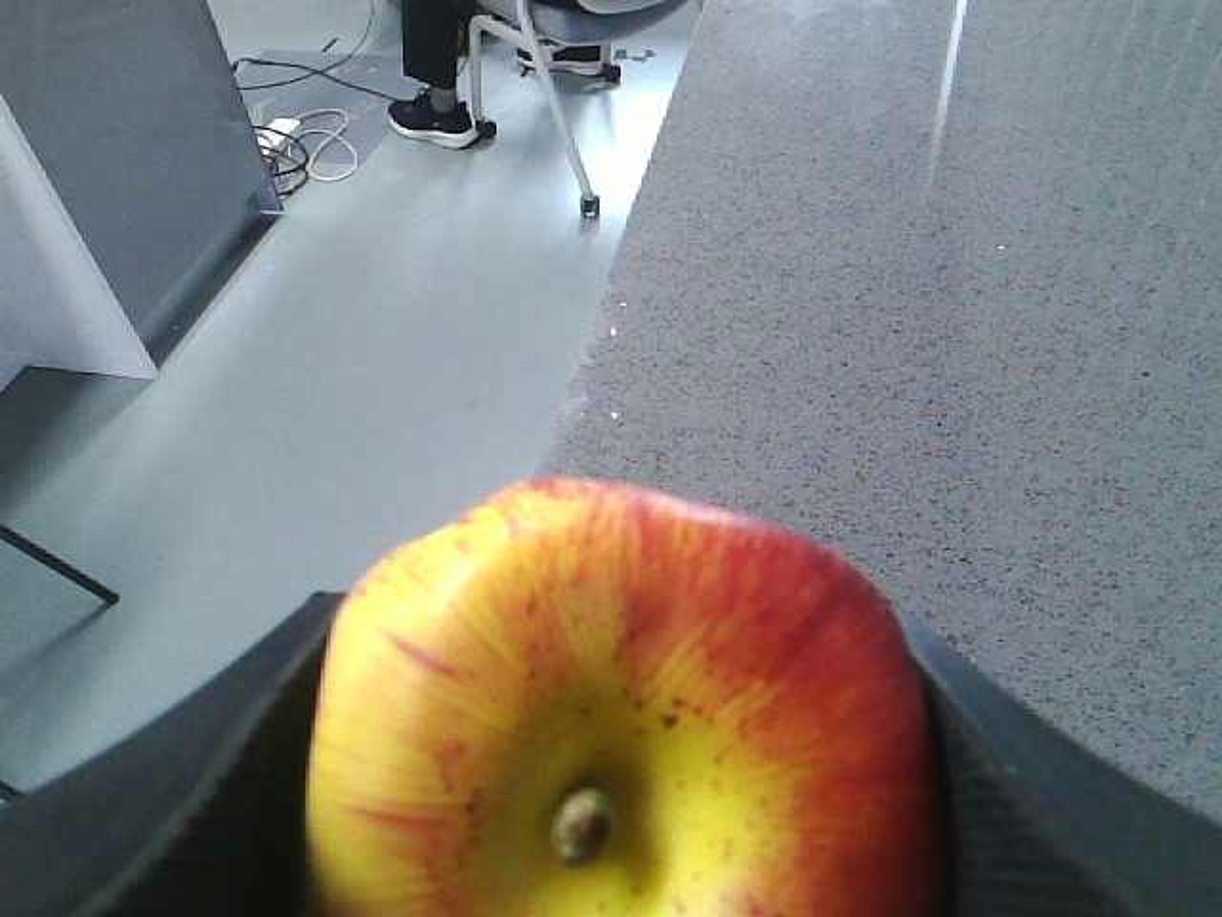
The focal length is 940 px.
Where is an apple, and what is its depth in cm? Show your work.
Location: (608, 698)
Edges: (319, 698), (923, 698)
Apparent size = 923 - 319 = 604 px
True size ≈ 5.9 cm
Distance from the camera = focal length × true size / apparent size = 940 × 5.9 / 604 = 9.2 cm
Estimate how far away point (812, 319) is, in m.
0.69
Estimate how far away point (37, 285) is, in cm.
187.2
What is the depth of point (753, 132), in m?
0.88
